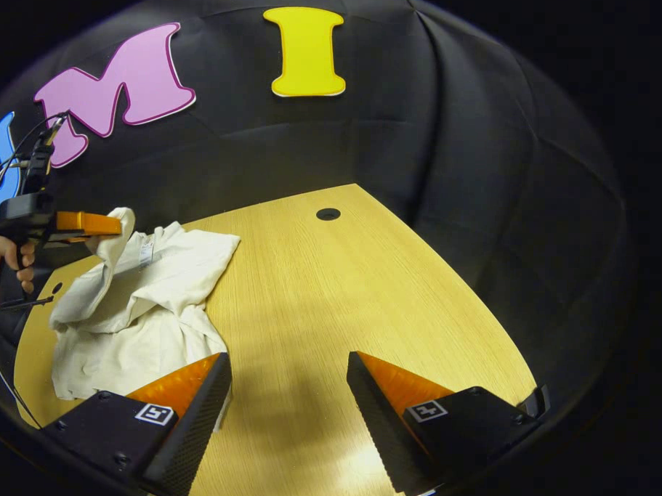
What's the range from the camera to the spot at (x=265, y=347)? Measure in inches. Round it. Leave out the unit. 11
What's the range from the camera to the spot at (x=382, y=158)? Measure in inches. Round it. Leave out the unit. 24
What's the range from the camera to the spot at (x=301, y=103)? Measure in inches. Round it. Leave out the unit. 17
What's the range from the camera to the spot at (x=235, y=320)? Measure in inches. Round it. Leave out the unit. 12
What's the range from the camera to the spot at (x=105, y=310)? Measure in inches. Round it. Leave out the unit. 10
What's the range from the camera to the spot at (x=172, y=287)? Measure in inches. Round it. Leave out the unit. 11
